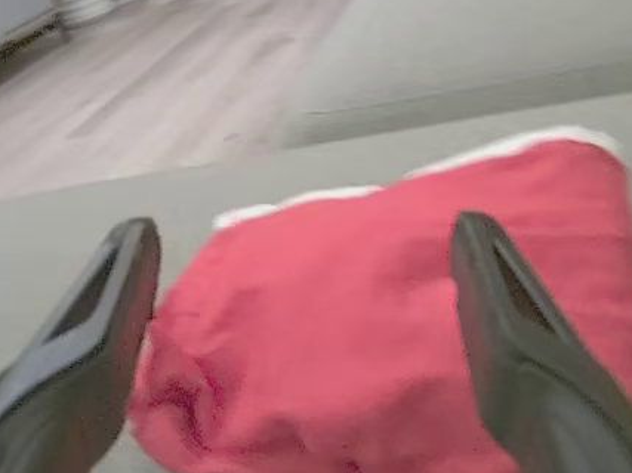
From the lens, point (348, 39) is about 75 centimetres away.
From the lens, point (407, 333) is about 21 centimetres away.
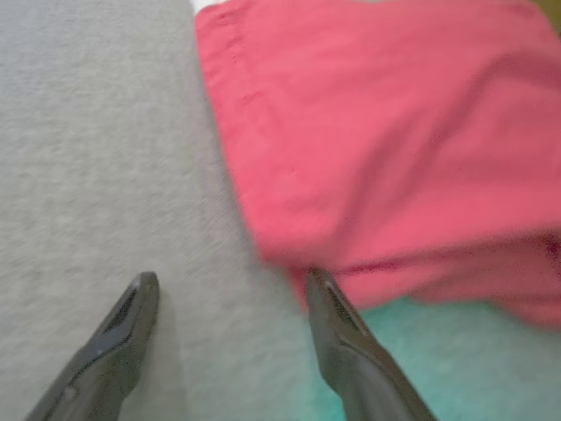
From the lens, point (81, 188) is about 12 centimetres away.
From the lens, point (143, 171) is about 13 centimetres away.
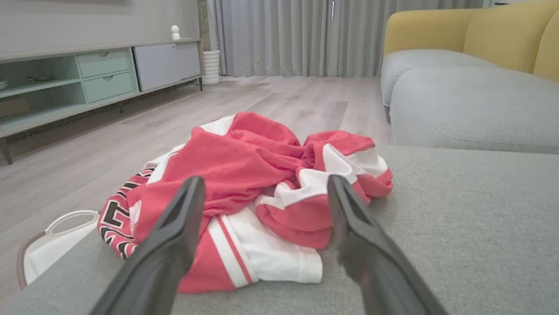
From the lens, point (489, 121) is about 69 centimetres away.
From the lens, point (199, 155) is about 28 centimetres away.
